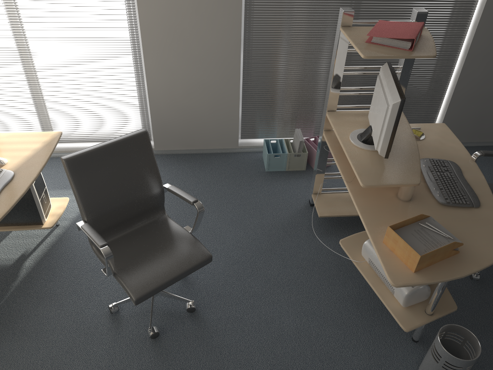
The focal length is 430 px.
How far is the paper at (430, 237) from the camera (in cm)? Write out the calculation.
Edges: (394, 230), (461, 242)
Actual size ≈ 34.2 cm
Size in pixels = √((461 - 394)² + (242 - 230)²) = 68 px
Distance = focal length × actual size / size in pixels = 430 × 34.2 / 68 = 216.3 cm
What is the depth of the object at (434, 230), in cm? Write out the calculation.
Edges: (419, 223), (452, 239)
Actual size ≈ 19.3 cm
Size in pixels = √((452 - 419)² + (239 - 223)²) = 37 px
Distance = focal length × actual size / size in pixels = 430 × 19.3 / 37 = 224.3 cm
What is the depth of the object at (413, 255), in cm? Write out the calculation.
Edges: (385, 244), (459, 252)
Actual size ≈ 37.8 cm
Size in pixels = √((459 - 385)² + (252 - 244)²) = 74 px
Distance = focal length × actual size / size in pixels = 430 × 37.8 / 74 = 219.6 cm
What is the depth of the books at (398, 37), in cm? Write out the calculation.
Edges: (370, 29), (418, 38)
Actual size ≈ 28.2 cm
Size in pixels = √((418 - 370)² + (38 - 29)²) = 49 px
Distance = focal length × actual size / size in pixels = 430 × 28.2 / 49 = 247.5 cm
